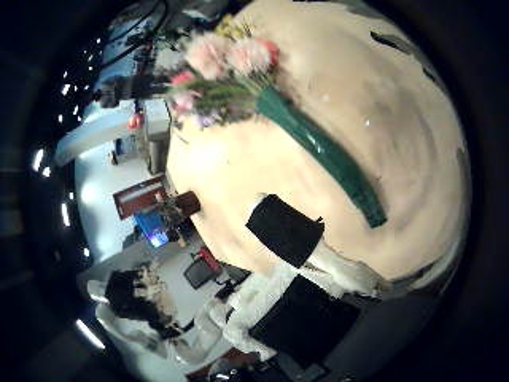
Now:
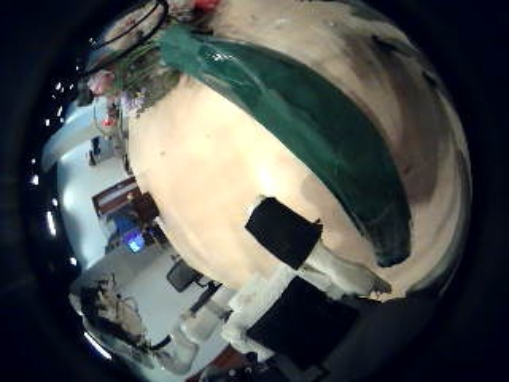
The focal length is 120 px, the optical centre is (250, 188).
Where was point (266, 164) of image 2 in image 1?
[313, 174]
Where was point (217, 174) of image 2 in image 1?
[282, 178]
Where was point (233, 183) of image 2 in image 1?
[292, 184]
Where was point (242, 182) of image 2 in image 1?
[299, 183]
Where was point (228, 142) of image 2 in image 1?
[293, 162]
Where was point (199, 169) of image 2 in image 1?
[268, 175]
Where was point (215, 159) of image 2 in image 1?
[282, 170]
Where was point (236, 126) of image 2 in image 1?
[299, 155]
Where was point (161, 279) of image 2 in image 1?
[178, 275]
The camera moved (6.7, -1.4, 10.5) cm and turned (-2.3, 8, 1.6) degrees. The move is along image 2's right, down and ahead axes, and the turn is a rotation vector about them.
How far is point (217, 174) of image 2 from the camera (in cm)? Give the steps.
Match in image 1: (282, 178)
Lens distortion: small
Without the rotation = (282, 178) rotated by (2.3, -8, -1.6) degrees = (264, 173)
Disparity in x = 264 - 217 = 47 px
Pixels from centre = 264 - 250 = 14 px
Depth = (focal length * move right - pixels from centre * move ahead) / disparity = (120 * 6.7 - 14 * 10.5) / 47 = (804 - 147) / 47 = 657 / 47 = 14.0 cm
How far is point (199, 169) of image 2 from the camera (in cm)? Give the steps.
Match in image 1: (268, 175)
Lens distortion: small
Without the rotation = (268, 175) rotated by (2.3, -8, -1.6) degrees = (251, 170)
Disparity in x = 251 - 199 = 52 px
Pixels from centre = 251 - 250 = 1 px
Depth = (focal length * move right - pixels from centre * move ahead) / disparity = (120 * 6.7 - 1 * 10.5) / 52 = (804 - 10.5) / 52 = 793.5 / 52 = 15.3 cm
